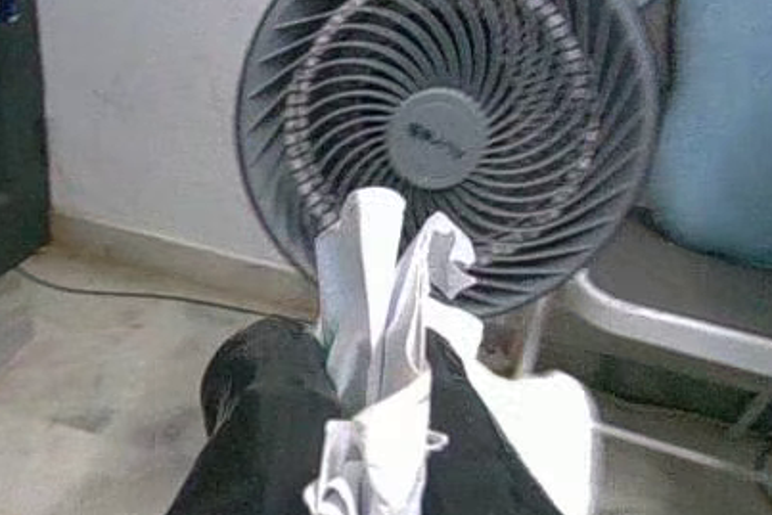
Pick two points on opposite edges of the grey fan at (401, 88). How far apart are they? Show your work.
Actual span ≈ 24.6 cm
Endpoints: (247, 51), (649, 148)
Span in the image = sqrt((649 - 247)^2 + (148 - 51)^2) = 414 px
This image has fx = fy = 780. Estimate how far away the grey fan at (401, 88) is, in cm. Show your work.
Depth = focal length * actual span / span in the image = 780 * 24.6 / 414 = 46.3 cm
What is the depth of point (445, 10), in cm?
45.2
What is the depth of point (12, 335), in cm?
131.0
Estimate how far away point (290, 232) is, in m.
0.53
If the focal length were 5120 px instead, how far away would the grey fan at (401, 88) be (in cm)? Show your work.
Depth = focal length * actual span / span in the image = 5120 * 24.6 / 414 = 304.2 cm
